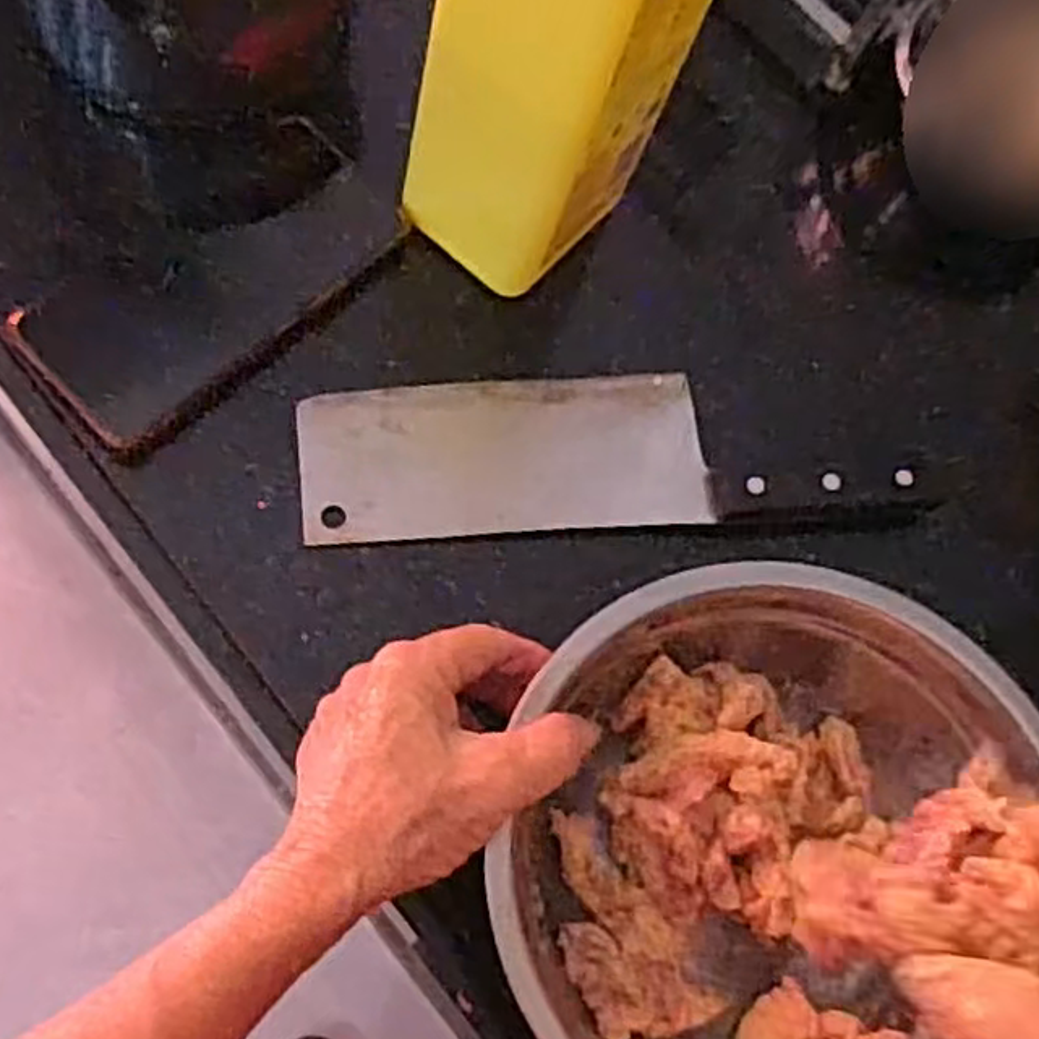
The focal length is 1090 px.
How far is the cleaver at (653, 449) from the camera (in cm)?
45.7
